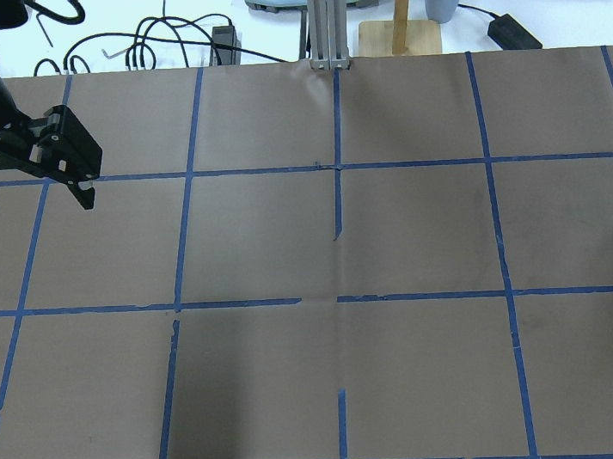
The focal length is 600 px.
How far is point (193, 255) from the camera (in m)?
0.93
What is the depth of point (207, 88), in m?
1.07
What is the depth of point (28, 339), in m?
0.88
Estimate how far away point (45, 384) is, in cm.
85.9
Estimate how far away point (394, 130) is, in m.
1.00
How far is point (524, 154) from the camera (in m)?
0.97
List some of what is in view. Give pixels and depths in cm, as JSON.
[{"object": "wooden mug tree stand", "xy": [400, 35], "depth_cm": 114.2}, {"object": "aluminium frame post", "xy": [327, 19], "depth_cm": 97.2}, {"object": "black power adapter", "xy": [505, 31], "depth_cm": 116.4}]
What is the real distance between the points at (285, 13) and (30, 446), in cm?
94.7
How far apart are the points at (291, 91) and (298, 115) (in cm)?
5.4
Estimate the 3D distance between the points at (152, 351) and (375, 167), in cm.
45.7
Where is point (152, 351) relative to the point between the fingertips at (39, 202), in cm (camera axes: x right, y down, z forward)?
0.6, 15.8, 32.9
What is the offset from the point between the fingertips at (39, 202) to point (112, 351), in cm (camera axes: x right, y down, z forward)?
-5.3, 15.8, 33.2
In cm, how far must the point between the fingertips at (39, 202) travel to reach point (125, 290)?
37.9
